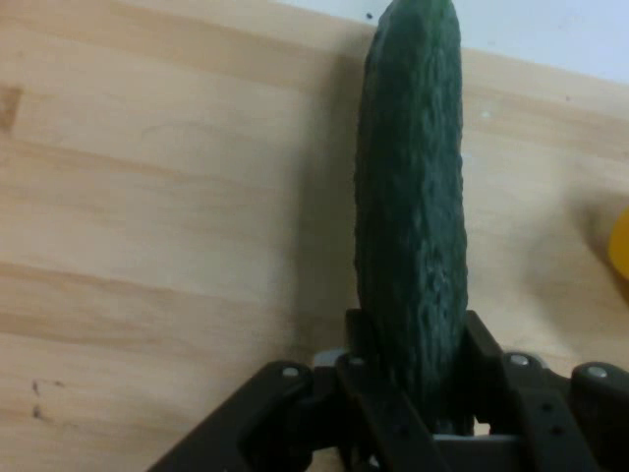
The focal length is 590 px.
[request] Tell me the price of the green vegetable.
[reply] Can't tell from the photo.
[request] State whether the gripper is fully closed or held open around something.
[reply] Open, around an object.
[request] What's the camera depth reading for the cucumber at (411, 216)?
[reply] 6.2 inches
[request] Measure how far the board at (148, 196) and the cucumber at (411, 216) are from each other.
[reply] 4.4 inches
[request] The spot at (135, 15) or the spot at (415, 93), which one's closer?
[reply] the spot at (415, 93)
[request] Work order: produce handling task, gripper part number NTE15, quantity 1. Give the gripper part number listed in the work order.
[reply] The gripper part number is NTE15.
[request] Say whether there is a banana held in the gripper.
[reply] No, there isn't.
